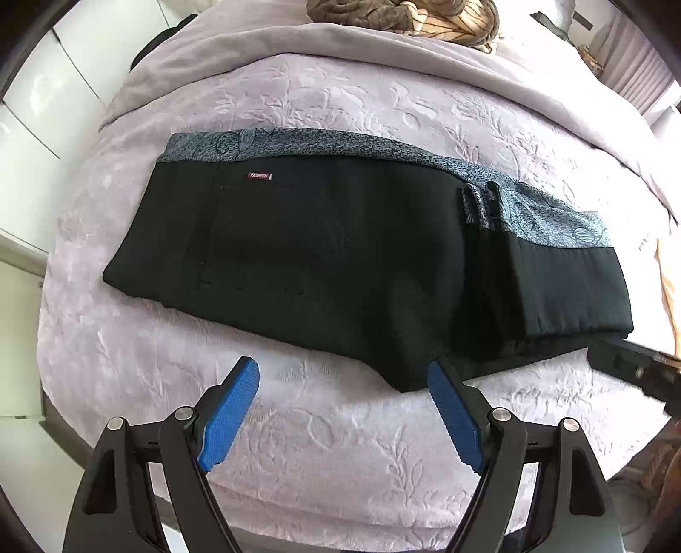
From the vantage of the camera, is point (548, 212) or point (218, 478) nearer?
point (218, 478)

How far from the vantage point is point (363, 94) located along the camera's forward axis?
0.255 metres

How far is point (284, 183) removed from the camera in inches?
8.69

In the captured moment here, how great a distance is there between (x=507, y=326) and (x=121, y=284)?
1.137ft

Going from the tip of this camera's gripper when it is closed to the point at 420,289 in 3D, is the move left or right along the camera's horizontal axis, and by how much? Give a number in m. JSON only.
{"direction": "right", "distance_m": 0.060}

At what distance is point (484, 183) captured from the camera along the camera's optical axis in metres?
0.210

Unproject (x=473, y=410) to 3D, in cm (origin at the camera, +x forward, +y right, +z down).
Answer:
(7.4, 4.4, 4.1)

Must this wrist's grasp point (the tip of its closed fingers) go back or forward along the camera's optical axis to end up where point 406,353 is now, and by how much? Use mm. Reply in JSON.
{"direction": "forward", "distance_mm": 48}

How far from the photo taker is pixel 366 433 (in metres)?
0.175

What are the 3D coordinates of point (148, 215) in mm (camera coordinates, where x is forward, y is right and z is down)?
(211, -202, -77)

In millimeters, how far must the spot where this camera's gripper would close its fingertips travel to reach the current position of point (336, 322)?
67

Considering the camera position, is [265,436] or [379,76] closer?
[265,436]

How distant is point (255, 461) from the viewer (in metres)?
0.167

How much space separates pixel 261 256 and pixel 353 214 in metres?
0.085

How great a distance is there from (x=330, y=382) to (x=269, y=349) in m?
0.054

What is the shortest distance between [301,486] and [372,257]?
0.192 m

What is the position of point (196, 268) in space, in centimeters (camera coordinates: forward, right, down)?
(20.4, -12.7, -1.8)

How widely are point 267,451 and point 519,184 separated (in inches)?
14.04

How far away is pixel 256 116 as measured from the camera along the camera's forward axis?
0.243 m

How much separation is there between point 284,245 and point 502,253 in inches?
7.01

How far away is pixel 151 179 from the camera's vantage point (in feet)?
0.723

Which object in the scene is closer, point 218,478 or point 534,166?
point 218,478

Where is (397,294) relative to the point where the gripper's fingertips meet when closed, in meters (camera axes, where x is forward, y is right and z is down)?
(0.065, 0.042, -0.030)

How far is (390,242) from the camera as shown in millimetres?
208

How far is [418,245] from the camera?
0.669 feet
